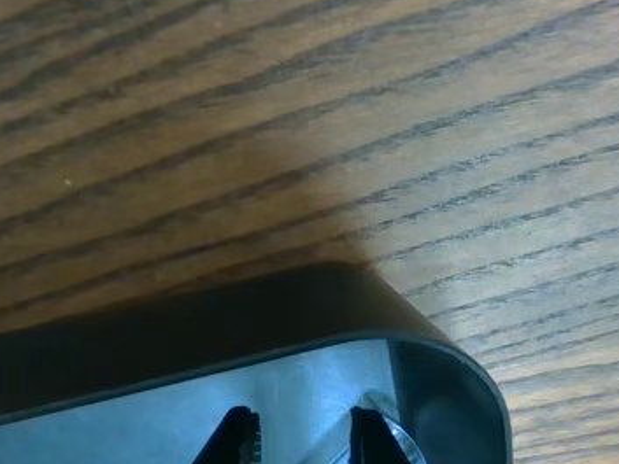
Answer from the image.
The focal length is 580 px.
Operator: distance from camera to pixel (470,382), in inches?
Robot: 3.5 in.
Operator: What is the true 3D distance from pixel (302,9) to pixel (486,196), in inches?
Robot: 2.0 in.
Operator: Camera-to-pixel (0,351) range, in inches?
Robot: 4.2 in.
Operator: Where along the depth axis is pixel (244,263), counting from the camera, in inches?
Robot: 4.6 in.
Operator: Depth to pixel (486,196), please. Report lengths in inches.
Robot: 4.7 in.
